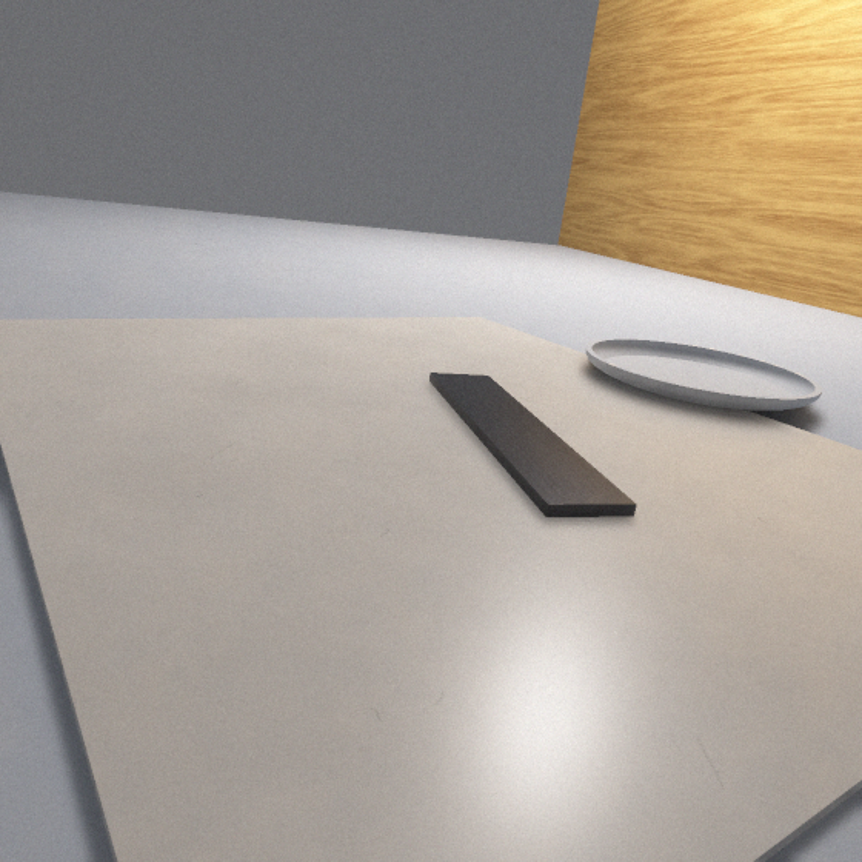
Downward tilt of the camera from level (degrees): 19 degrees
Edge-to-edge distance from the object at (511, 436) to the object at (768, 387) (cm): 7.9 centimeters
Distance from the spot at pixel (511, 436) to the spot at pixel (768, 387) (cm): 24.3 centimeters
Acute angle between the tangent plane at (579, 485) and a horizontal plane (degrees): 0 degrees
